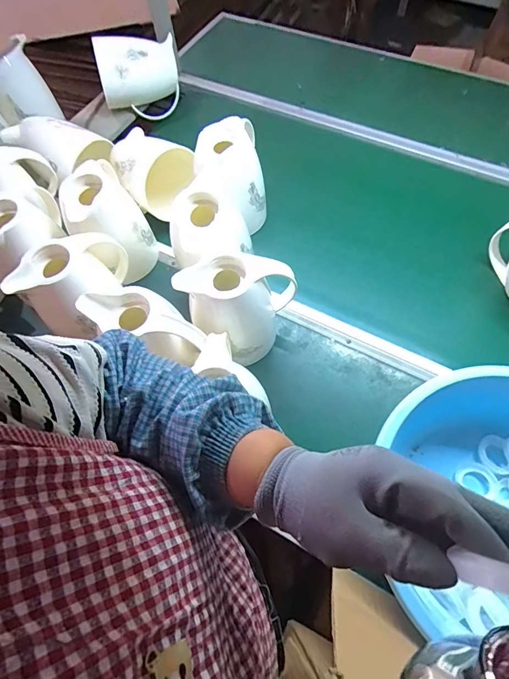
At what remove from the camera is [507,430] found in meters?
0.581

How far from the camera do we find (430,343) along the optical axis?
0.738m

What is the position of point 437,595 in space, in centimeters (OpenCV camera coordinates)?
(17.4, 24.3, 37.4)

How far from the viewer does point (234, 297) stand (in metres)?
0.542

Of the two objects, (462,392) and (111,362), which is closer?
(111,362)

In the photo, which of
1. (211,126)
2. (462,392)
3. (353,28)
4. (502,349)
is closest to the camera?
(462,392)

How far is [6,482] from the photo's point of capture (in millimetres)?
194

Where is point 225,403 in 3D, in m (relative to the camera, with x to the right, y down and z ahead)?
(-0.023, 0.049, 0.303)

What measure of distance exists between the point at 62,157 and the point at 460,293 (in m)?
0.797

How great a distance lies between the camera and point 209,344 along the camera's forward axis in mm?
532

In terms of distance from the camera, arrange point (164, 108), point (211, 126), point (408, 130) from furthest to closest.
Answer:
point (408, 130) → point (164, 108) → point (211, 126)

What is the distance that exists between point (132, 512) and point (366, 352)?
516 mm

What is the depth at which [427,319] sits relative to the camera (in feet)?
2.443

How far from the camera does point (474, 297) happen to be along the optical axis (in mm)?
743

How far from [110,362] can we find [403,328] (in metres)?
0.583

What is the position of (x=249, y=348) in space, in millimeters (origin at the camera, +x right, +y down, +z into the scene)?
(-8, 14, 630)

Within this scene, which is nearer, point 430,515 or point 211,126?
point 430,515

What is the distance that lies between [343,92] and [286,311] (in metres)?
0.692

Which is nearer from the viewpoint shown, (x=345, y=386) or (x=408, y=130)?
(x=345, y=386)

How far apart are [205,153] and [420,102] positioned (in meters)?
0.704

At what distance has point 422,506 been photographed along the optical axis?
213 mm

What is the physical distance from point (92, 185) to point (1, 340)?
1.348ft

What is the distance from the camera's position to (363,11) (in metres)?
1.660
